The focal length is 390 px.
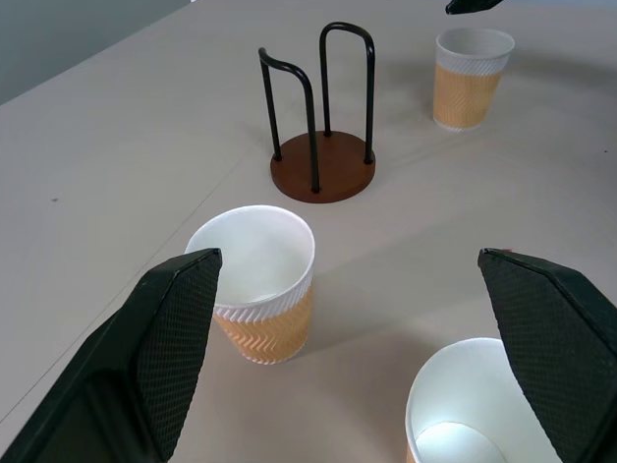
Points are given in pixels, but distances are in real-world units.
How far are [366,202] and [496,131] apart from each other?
0.17 metres

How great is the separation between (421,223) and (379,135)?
132mm

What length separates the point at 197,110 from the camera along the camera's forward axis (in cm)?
48.8

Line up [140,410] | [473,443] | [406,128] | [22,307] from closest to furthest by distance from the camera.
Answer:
[140,410]
[473,443]
[22,307]
[406,128]

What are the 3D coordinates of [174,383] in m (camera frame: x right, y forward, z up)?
(-0.025, 0.073, -0.029)

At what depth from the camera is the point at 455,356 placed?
17.1 cm

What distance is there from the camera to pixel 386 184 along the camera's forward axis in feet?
1.20

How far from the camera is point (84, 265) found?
338mm

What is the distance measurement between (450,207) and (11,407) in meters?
0.36

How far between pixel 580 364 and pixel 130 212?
1.258 ft

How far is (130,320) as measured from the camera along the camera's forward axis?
65 mm

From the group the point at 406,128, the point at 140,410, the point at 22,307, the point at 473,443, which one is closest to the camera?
the point at 140,410

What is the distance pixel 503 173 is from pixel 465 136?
2.56 inches

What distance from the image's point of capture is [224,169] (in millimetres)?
406

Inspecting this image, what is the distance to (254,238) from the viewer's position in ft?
0.80

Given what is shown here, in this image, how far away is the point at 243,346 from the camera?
0.23 meters

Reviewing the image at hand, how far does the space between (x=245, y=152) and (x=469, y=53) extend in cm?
25.2

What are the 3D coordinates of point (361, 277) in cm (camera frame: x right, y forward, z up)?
(4.1, 30.1, -3.6)

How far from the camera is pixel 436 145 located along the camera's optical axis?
0.40 m

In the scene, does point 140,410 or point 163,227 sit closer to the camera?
point 140,410

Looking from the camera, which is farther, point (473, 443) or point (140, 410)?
point (473, 443)

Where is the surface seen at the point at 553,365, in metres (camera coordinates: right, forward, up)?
(0.047, 0.073, -0.026)

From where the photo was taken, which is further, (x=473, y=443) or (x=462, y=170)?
(x=462, y=170)
